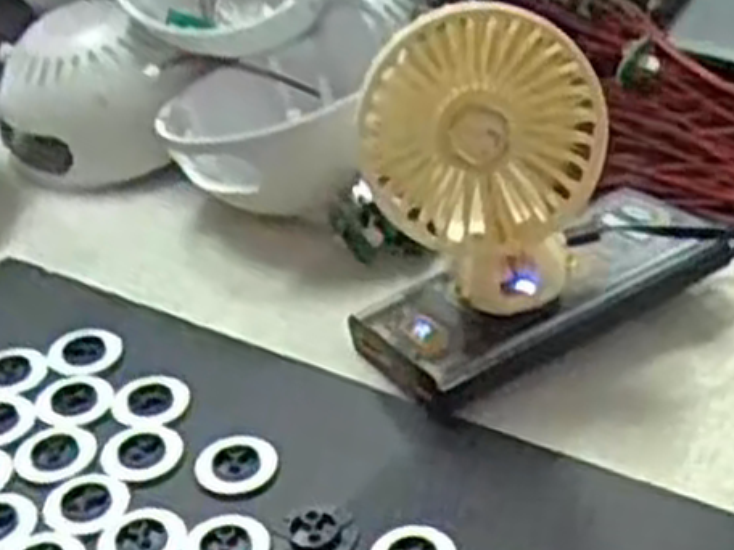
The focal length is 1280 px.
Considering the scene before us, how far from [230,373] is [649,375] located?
0.164 meters

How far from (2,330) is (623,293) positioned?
25.3cm

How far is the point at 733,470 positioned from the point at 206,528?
188 mm

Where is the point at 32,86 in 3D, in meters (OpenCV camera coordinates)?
(-0.156, -0.088, 0.622)

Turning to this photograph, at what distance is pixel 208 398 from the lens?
0.490 metres

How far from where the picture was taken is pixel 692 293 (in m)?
0.522

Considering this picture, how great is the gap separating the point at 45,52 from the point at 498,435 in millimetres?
299

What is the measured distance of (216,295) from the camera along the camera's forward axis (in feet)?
1.838

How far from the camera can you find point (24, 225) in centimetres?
60.0

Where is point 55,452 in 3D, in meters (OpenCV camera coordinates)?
(-0.111, 0.064, 0.469)

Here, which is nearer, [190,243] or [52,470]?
[52,470]

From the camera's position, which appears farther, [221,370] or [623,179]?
[623,179]

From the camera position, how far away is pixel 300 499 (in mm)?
442

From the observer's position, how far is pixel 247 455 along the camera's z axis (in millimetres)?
459

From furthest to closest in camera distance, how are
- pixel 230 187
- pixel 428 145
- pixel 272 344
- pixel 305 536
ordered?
1. pixel 230 187
2. pixel 272 344
3. pixel 428 145
4. pixel 305 536

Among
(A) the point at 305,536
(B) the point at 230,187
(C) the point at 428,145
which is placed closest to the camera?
(A) the point at 305,536

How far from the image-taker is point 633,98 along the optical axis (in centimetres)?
59.9

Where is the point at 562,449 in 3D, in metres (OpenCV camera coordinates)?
(0.072, 0.064, 0.462)

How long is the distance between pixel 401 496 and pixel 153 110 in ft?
0.820

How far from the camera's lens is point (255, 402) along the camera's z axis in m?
0.486

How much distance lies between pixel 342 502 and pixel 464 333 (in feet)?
0.304

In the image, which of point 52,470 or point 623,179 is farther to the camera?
point 623,179

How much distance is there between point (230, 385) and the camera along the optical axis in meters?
0.498
